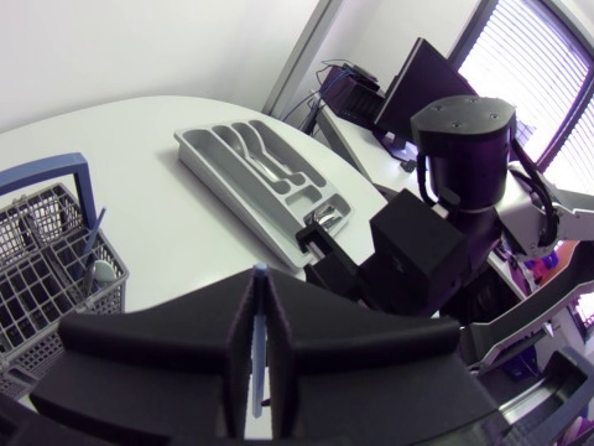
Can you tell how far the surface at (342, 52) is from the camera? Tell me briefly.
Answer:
The surface at (342, 52) sits 166.8 cm from the camera.
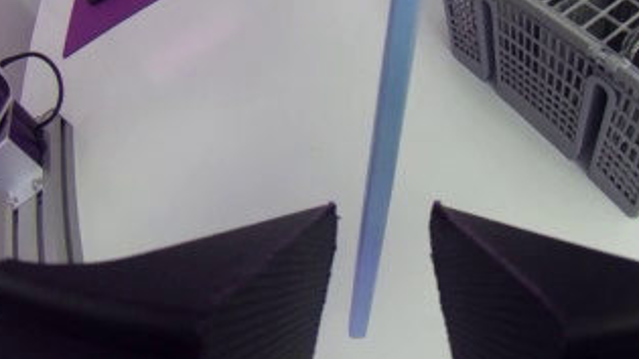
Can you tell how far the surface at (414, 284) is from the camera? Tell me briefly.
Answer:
The surface at (414, 284) sits 28.9 cm from the camera.
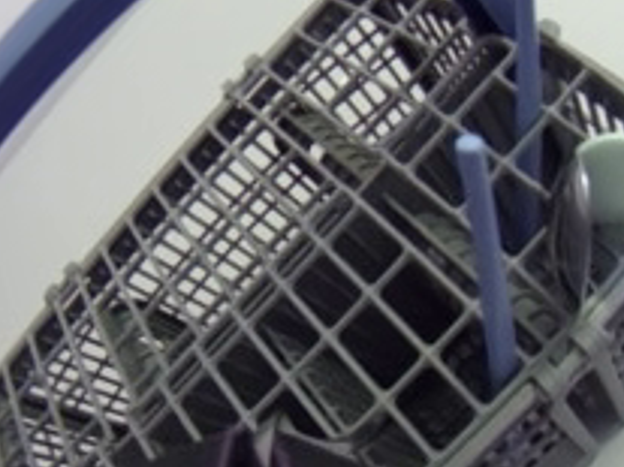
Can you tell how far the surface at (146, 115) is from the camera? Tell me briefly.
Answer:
The surface at (146, 115) sits 47.9 cm from the camera.
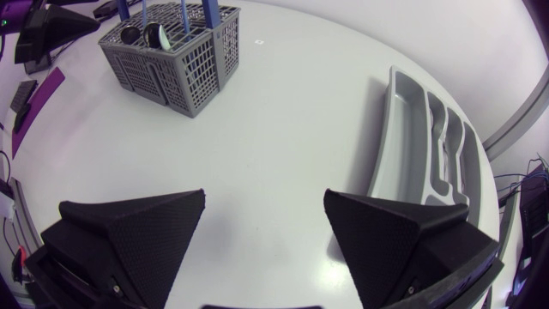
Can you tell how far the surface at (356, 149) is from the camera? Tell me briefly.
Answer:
The surface at (356, 149) sits 27.2 cm from the camera.
